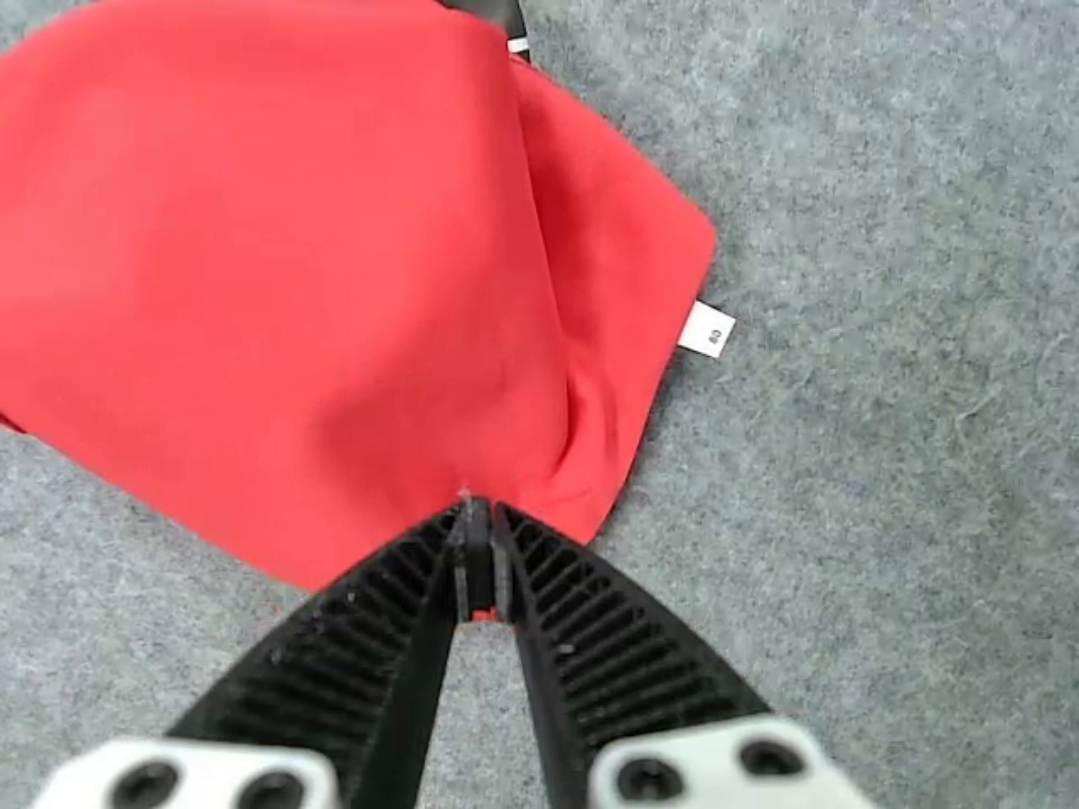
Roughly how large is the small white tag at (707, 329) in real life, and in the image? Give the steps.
True size ≈ 1.4 cm
Edge pixels: (698, 351), (716, 309)
Size in the image = √((716 - 698)² + (351 - 309)²) = 46 px
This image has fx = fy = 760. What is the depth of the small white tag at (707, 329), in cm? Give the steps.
Depth = focal length × true size / size in the image = 760 × 1.4 / 46 = 23.1 cm
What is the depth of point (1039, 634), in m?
0.277
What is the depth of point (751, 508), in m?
0.277
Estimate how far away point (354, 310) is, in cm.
18.8
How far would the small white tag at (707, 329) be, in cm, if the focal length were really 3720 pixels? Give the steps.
Depth = focal length × true size / size in the image = 3720 × 1.4 / 46 = 113.2 cm
